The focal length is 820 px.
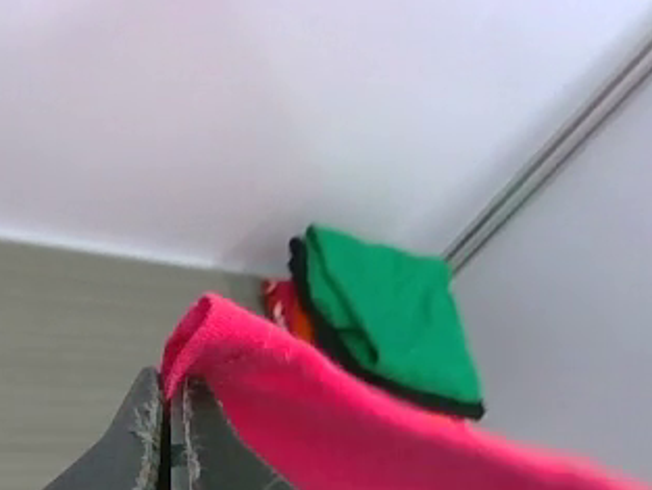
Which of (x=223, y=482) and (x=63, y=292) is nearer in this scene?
(x=223, y=482)

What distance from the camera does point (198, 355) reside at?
0.472ft

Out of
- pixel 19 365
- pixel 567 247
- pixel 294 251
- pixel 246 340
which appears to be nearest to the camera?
pixel 246 340

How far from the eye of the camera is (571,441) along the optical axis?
106.4cm

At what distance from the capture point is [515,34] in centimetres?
97.2

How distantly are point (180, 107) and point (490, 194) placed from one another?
1.626 feet

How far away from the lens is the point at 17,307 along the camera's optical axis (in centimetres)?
82.9

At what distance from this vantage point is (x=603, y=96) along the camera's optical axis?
108.9 cm

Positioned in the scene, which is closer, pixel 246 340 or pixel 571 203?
pixel 246 340

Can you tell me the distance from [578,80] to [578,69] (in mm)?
19

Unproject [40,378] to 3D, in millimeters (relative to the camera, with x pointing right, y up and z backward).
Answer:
(-284, -133, -780)

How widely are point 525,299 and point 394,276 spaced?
0.724 feet

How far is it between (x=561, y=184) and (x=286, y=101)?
1.386 ft

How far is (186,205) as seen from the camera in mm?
974

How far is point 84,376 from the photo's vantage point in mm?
813

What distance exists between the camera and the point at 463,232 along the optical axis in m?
1.218

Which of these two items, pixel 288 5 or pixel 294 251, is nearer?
pixel 288 5

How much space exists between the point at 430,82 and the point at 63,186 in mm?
435

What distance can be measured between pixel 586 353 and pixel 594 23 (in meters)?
0.393

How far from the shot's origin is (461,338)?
103.2cm

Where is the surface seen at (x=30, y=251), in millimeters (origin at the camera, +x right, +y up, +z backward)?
(-337, -6, -896)

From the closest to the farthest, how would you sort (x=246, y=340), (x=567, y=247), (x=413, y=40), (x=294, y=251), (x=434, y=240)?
(x=246, y=340) < (x=413, y=40) < (x=294, y=251) < (x=567, y=247) < (x=434, y=240)

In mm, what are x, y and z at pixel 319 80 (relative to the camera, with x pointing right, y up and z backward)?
(-10, 179, -913)
